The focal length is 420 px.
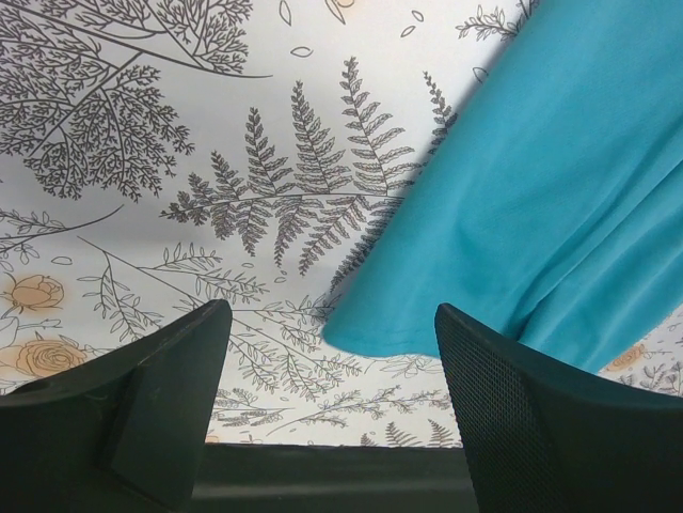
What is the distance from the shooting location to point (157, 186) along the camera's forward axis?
6.01 inches

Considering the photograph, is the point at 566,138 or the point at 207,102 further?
the point at 566,138

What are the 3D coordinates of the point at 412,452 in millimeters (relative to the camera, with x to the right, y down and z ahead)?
(60, 145, 315)

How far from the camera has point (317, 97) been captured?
0.480ft

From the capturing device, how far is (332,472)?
1.007 feet

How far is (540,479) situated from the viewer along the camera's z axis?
2.86 inches

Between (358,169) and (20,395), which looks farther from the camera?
(358,169)

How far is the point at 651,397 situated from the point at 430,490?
1.136 ft

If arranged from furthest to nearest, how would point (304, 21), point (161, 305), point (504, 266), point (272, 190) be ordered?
point (504, 266), point (161, 305), point (272, 190), point (304, 21)

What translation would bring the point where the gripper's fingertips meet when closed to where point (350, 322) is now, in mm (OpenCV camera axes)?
(10, 11, 51)

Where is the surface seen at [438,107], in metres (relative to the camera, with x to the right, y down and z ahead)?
(0.040, -0.058, 0.158)

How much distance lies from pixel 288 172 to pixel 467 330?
0.089 meters

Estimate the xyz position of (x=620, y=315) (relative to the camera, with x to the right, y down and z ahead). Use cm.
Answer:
(16.9, 3.2, 24.3)

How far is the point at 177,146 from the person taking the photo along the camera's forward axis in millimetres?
146

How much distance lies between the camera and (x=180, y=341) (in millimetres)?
104

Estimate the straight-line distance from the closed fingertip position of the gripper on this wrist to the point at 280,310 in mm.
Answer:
58

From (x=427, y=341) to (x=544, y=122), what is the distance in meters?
0.125

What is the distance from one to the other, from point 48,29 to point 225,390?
0.176 metres

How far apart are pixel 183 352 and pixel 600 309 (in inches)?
9.30

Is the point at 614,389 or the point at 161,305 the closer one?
the point at 614,389

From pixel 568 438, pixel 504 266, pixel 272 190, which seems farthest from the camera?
pixel 504 266

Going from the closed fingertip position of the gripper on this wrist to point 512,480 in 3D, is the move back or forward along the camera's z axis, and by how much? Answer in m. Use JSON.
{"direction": "back", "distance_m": 0.066}

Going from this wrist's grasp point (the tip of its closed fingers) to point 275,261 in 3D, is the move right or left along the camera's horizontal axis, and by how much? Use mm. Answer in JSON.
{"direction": "left", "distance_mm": 24}

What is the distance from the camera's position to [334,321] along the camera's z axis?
203 millimetres

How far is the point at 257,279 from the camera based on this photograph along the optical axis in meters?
0.187

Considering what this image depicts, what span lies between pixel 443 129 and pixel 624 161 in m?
0.094

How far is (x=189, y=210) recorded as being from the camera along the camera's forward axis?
16.1cm
